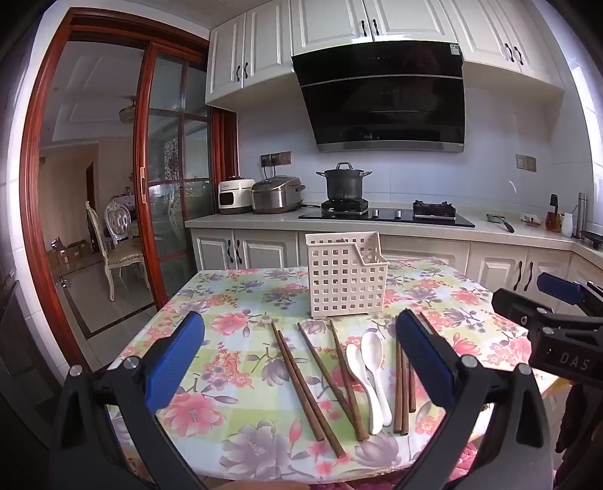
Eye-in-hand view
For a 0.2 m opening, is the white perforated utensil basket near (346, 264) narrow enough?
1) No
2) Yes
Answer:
2
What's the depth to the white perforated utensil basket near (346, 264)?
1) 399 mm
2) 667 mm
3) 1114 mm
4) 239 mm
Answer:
1
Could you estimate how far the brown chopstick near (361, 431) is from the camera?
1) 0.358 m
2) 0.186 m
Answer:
2
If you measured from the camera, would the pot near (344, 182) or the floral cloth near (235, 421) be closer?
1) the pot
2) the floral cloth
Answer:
2
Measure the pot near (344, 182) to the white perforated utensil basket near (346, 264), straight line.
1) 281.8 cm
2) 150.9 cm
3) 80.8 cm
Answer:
3
